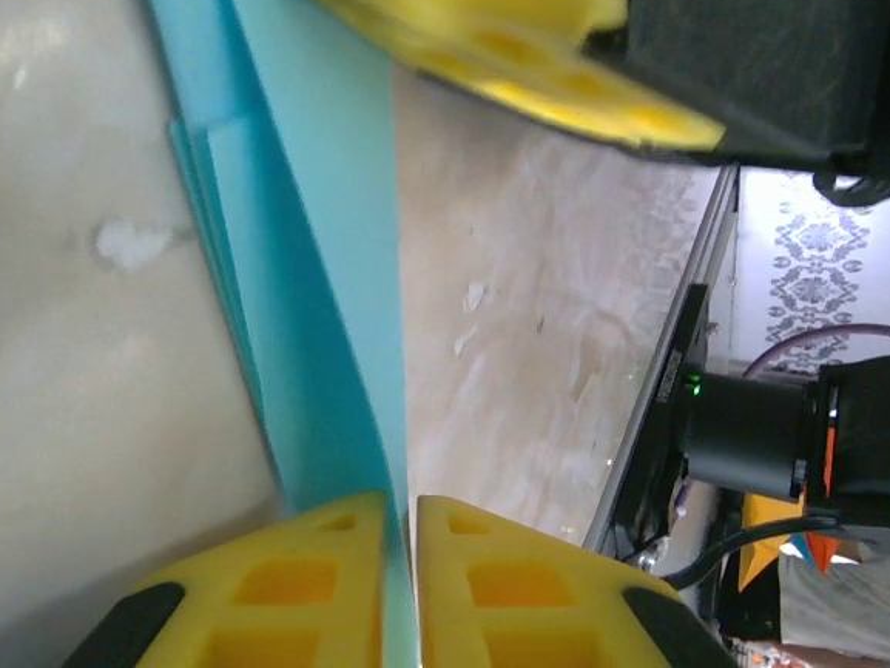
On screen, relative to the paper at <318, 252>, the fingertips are lower.
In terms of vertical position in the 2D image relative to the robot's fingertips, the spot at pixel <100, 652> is further down.
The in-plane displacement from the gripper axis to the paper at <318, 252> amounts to 11 millimeters to the left and 43 millimeters up.
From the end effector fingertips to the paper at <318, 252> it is 44 millimeters.
